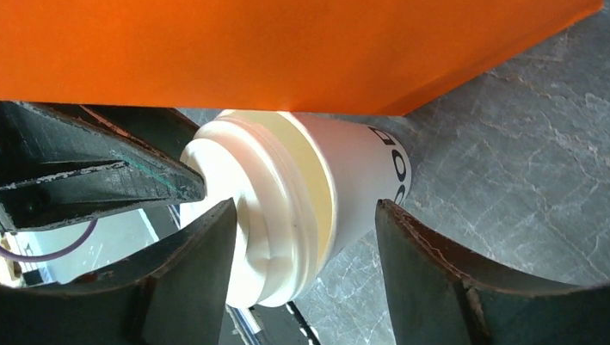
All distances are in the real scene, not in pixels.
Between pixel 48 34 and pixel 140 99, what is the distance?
0.097 ft

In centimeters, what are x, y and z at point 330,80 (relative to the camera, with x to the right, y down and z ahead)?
(0.9, -3.3, 13.4)

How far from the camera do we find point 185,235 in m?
0.104

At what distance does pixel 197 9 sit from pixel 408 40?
8.0cm

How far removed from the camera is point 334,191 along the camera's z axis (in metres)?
0.142

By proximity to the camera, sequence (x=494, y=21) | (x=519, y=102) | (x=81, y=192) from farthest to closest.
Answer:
(x=519, y=102)
(x=81, y=192)
(x=494, y=21)

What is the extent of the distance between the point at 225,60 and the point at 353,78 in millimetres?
59

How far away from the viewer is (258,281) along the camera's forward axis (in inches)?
5.74

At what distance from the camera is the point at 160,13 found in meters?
0.073

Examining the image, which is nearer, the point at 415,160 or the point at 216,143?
the point at 216,143

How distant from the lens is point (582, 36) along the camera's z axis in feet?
0.576

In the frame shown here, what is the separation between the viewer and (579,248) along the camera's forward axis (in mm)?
187

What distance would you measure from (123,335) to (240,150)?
0.092 m

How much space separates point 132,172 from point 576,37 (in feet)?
0.717

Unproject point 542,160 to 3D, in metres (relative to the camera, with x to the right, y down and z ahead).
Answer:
(0.124, -0.006, 0.192)

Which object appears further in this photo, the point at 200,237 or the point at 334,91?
the point at 334,91

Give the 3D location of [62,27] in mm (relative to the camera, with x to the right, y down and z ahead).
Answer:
(-44, -26, 67)

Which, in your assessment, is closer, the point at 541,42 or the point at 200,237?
the point at 200,237

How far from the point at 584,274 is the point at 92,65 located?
228 mm

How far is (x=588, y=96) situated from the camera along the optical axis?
0.581 feet

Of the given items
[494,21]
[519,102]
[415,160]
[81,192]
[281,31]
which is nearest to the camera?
[281,31]

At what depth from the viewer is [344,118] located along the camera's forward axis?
257mm

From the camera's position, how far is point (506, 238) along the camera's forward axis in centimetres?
20.7
